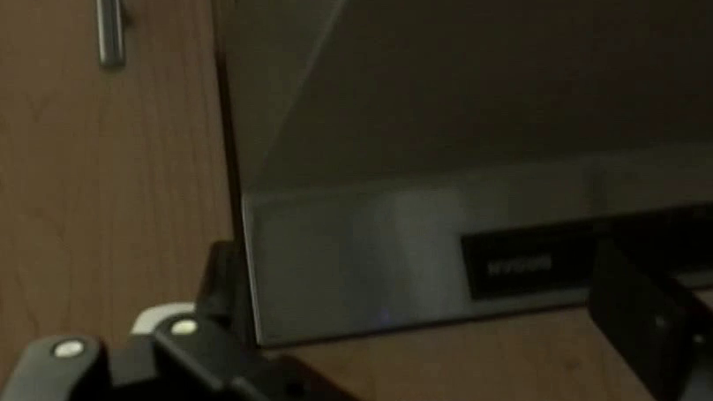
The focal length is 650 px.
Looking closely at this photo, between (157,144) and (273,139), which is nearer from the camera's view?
(273,139)

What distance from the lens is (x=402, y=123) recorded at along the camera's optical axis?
0.889 ft

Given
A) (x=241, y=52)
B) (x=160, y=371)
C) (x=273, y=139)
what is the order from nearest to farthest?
(x=160, y=371) → (x=273, y=139) → (x=241, y=52)

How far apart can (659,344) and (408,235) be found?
0.167 m

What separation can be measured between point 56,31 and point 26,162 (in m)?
0.070

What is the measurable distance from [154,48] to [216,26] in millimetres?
33

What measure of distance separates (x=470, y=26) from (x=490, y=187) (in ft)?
0.320

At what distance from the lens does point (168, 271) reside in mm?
285

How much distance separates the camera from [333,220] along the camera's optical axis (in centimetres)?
29.7

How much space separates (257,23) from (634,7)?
0.147 metres

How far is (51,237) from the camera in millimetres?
284

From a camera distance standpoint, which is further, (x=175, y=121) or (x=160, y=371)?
(x=175, y=121)

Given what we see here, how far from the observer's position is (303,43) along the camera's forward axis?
0.782ft

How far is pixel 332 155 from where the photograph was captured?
0.919 feet

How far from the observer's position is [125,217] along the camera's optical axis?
290mm

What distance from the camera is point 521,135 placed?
29.4 cm

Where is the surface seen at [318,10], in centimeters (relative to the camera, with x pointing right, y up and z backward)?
(-1.4, 6.7, -22.8)

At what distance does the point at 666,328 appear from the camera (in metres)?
0.134

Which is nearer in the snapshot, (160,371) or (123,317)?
(160,371)

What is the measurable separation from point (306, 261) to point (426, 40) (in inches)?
4.43

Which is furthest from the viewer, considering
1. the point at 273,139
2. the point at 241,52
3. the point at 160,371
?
the point at 241,52

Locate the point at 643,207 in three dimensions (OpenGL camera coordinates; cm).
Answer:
(13.3, -0.3, -31.5)

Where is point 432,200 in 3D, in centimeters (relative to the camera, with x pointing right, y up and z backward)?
(3.5, 0.0, -30.5)
